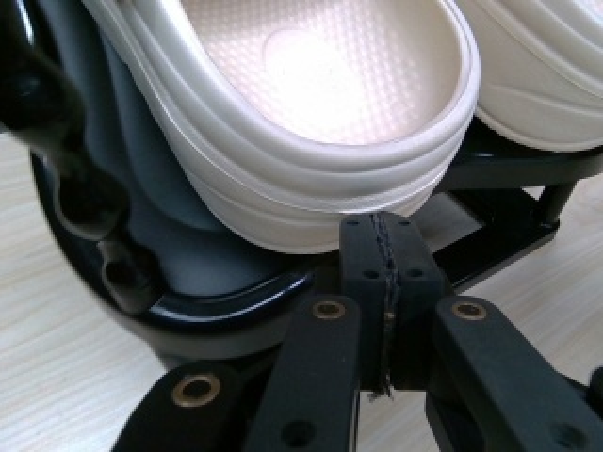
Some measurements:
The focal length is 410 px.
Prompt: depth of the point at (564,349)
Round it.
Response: The distance from the camera to the point at (564,349) is 9 inches.

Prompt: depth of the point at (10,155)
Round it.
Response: The distance from the camera to the point at (10,155) is 15 inches.

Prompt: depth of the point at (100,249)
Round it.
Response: The distance from the camera to the point at (100,249) is 5 inches.

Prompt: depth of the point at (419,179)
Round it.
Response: The distance from the camera to the point at (419,179) is 5 inches.

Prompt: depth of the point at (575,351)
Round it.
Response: The distance from the camera to the point at (575,351) is 9 inches.

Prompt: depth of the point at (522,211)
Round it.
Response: The distance from the camera to the point at (522,211) is 11 inches.

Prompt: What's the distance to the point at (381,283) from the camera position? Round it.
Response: The estimated depth of the point at (381,283) from the camera is 3 inches.

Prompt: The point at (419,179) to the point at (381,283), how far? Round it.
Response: In the real scene, the point at (419,179) and the point at (381,283) are separated by 2 inches, point to point.

